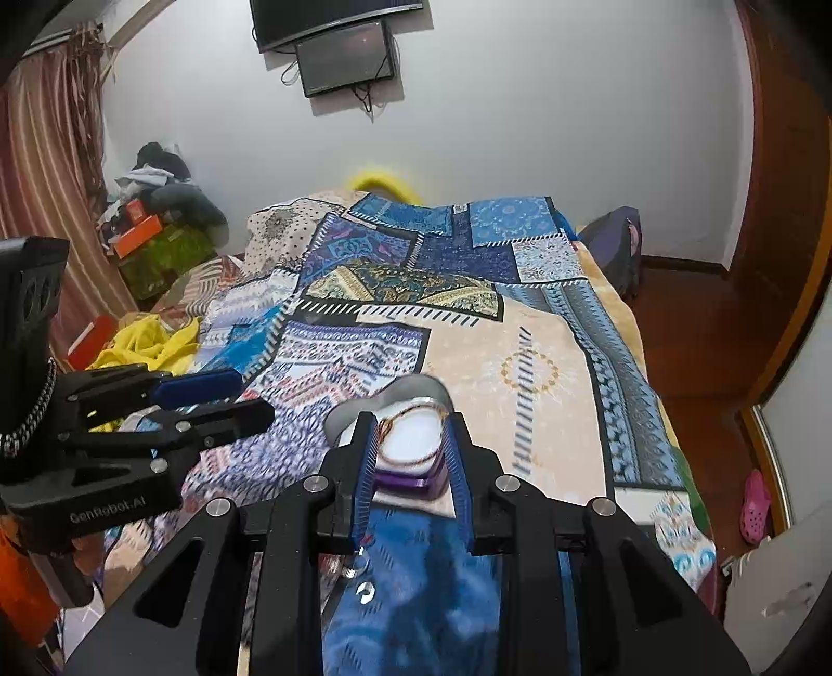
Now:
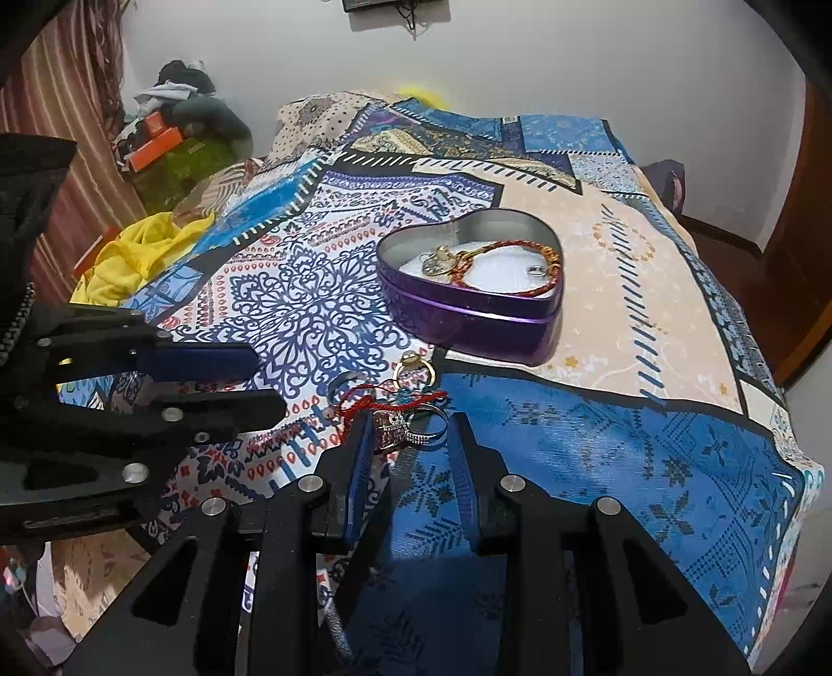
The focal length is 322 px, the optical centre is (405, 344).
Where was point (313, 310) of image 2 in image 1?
[287, 460]
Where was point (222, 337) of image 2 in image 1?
[227, 481]
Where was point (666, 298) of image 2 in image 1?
[555, 427]
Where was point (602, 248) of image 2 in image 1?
[507, 386]
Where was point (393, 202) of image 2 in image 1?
[340, 359]
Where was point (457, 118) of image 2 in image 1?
[412, 212]
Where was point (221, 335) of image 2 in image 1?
[226, 480]
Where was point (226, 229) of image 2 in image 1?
hidden
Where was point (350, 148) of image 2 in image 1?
[306, 295]
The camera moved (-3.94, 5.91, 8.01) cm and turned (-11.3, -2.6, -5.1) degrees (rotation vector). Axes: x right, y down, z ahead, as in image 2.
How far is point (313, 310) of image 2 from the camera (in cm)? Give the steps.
In image 1: (287, 460)
Lens distortion: too large to triangulate
Depth ~ 17.9 cm
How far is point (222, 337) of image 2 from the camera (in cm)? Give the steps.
In image 1: (227, 481)
Lens distortion: too large to triangulate
Depth ~ 16.0 cm
